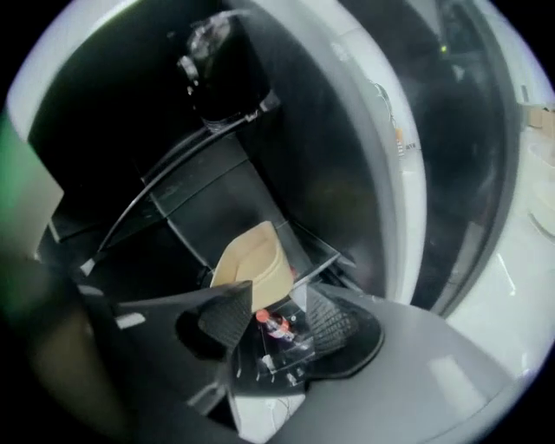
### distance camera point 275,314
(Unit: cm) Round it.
31

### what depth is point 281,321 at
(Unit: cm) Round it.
30

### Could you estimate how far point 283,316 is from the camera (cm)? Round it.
32

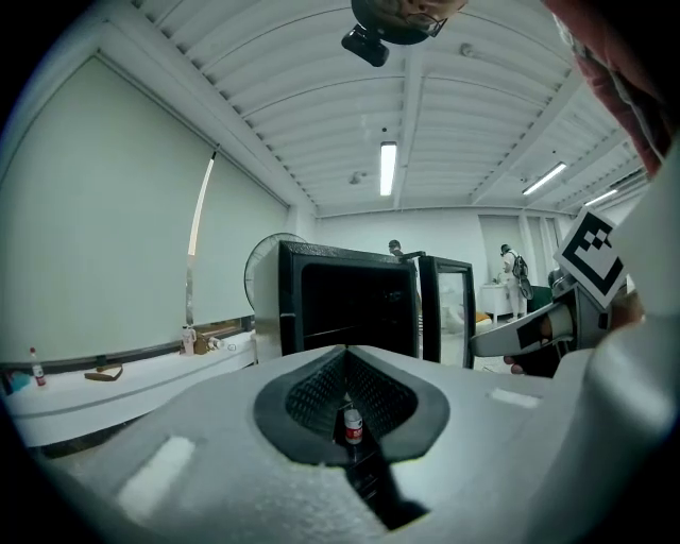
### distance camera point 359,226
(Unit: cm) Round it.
378

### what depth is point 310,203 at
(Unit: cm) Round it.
348

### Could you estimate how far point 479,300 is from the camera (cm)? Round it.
291

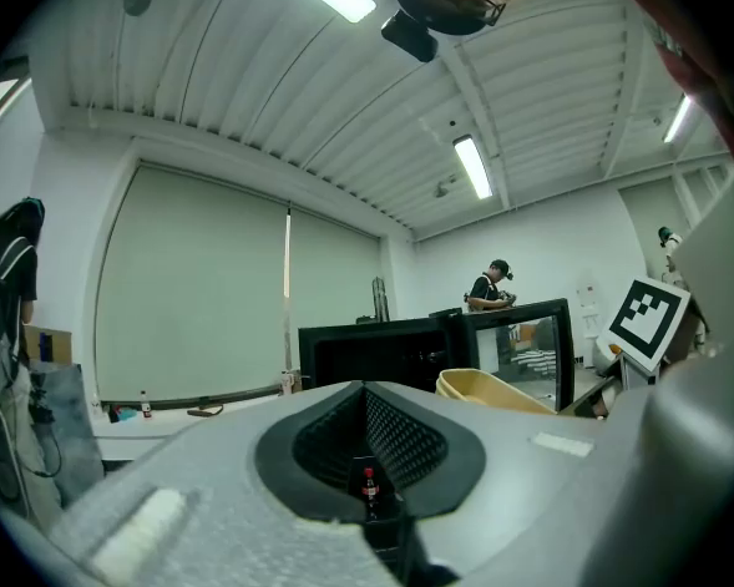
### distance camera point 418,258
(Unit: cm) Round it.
398

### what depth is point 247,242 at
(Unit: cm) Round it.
169

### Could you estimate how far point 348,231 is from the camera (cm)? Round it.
285

